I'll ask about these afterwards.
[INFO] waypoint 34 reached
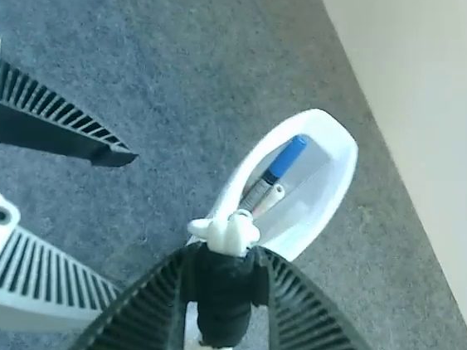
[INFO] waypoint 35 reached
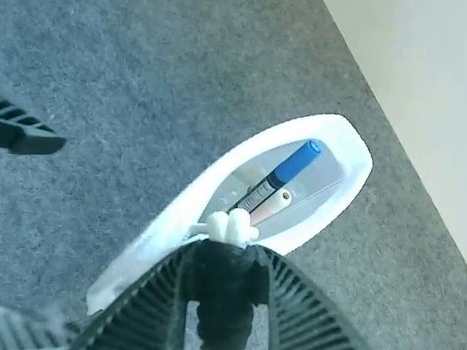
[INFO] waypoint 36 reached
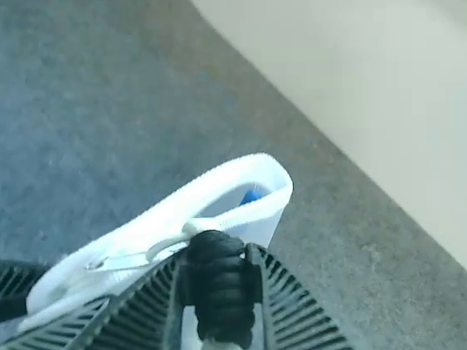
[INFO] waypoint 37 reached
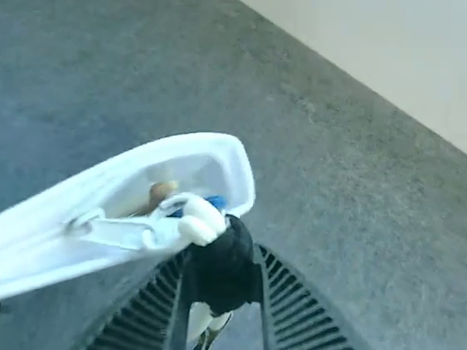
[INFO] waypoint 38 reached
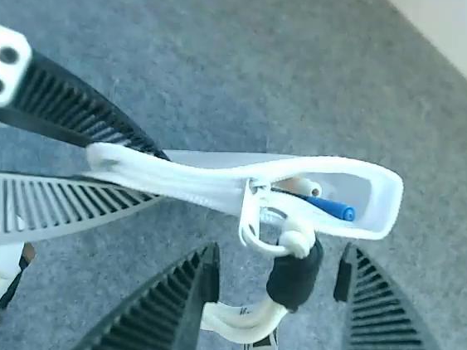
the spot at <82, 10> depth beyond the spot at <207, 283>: 0.266 m
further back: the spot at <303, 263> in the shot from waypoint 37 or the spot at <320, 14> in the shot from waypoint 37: the spot at <320, 14> in the shot from waypoint 37
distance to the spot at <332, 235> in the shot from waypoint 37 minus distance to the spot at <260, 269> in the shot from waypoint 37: 0.249 m
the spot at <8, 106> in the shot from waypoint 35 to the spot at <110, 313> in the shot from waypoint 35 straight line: 0.089 m
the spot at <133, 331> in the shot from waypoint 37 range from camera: 0.086 m
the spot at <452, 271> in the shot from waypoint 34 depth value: 0.484 m
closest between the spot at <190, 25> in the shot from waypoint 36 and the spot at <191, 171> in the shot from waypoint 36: the spot at <191, 171> in the shot from waypoint 36
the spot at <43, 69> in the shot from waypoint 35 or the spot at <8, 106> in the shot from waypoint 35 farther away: the spot at <43, 69> in the shot from waypoint 35
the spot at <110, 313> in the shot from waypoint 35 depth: 0.087 m
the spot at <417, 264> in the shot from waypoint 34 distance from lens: 0.482 m
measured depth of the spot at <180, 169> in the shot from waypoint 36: 0.462 m
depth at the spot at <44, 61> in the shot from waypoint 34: 0.348 m
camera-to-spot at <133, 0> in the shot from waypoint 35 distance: 0.392 m
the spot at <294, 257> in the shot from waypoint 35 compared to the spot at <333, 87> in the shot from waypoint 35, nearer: the spot at <294, 257> in the shot from waypoint 35
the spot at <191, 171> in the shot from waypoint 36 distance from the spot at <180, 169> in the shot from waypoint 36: 0.014 m
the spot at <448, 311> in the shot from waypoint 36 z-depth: 0.431 m
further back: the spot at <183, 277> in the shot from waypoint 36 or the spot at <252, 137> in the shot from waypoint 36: the spot at <252, 137> in the shot from waypoint 36
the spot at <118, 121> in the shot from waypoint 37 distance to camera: 0.372 m
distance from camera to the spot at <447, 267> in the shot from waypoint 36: 0.474 m
